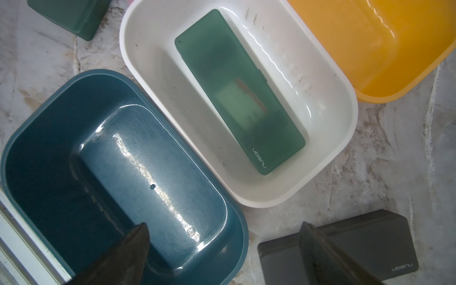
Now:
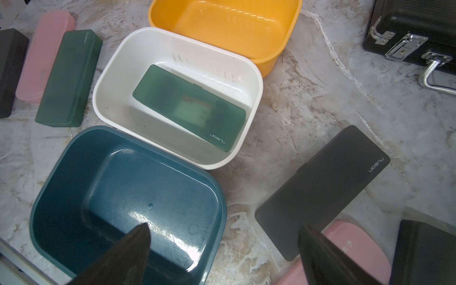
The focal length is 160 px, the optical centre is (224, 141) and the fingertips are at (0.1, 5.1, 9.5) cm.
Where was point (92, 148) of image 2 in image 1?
[102, 92]
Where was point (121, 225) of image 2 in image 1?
[112, 191]
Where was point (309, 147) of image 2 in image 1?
[343, 209]
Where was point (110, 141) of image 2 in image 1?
[126, 92]
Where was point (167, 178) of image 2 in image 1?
[181, 166]
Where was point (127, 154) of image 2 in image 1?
[141, 114]
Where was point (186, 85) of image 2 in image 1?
[248, 65]
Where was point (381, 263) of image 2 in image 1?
out of view
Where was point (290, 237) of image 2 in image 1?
out of view
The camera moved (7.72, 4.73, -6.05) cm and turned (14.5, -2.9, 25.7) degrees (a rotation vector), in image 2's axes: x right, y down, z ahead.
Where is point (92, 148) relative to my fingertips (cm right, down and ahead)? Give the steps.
Match in image 1: (102, 92)
Lens distortion: small, but non-square pixels can throw off triangulation
Estimated depth ≈ 25.1 cm
Right of the camera = (x − centre x) × depth ÷ focal length = (92 − 224) × 25.1 ÷ 160 = -20.7 cm
Down from the camera = (y − centre y) × depth ÷ focal length = (148 − 141) × 25.1 ÷ 160 = 1.1 cm
Offset = (right, down, depth) − fingertips = (-20.7, 1.1, 25.1) − (0.1, 5.1, 9.5) = (-20.8, -4.0, 15.6) cm
Between the fingers? no
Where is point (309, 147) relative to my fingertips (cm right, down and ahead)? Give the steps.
Match in image 1: (343, 209)
Lens distortion: small
With the camera's turn undone = (343, 209) rotated by (-14.5, 2.9, -25.7) degrees = (400, 192)
Parallax in x = 400 − 309 = 91 px
Pixels from centre = 400 − 224 = 176 px
Depth = (focal length × move right − pixels from centre × move ahead) ÷ parallax = (160 × 7.72 − 176 × (-6.05)) ÷ 91 = (1235.2 − (-1064.8)) ÷ 91 = 2300 ÷ 91 = 25.3 cm
Right of the camera = (x − centre x) × depth ÷ focal length = (309 − 224) × 25.3 ÷ 160 = 13.4 cm
Down from the camera = (y − centre y) × depth ÷ focal length = (147 − 141) × 25.3 ÷ 160 = 0.9 cm
Offset = (right, down, depth) − fingertips = (13.4, 0.9, 25.3) − (0.1, 5.1, 9.5) = (13.3, -4.2, 15.8) cm
Between the fingers? no
